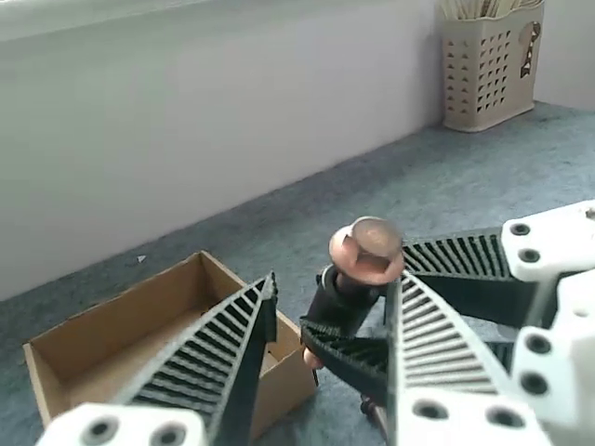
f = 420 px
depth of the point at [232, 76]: 48.1 cm
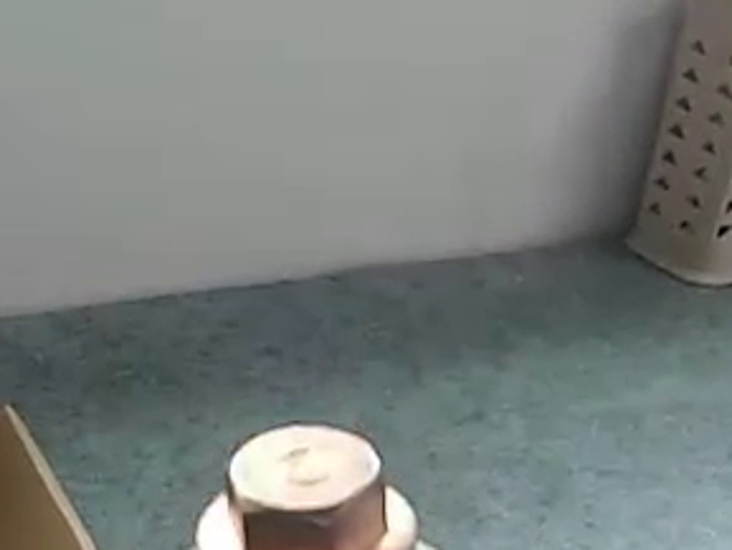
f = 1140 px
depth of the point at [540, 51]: 62.8 cm
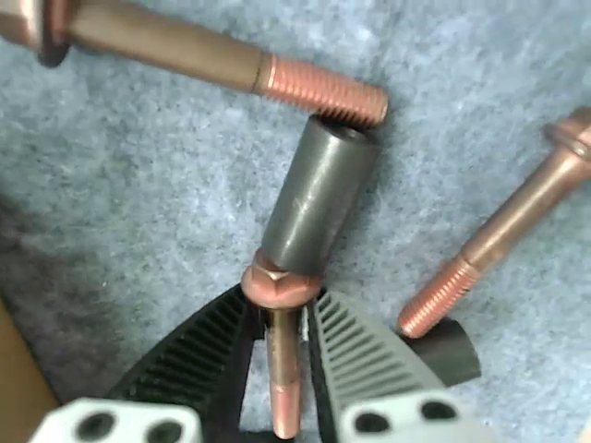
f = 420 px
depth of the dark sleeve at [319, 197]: 9.0 cm
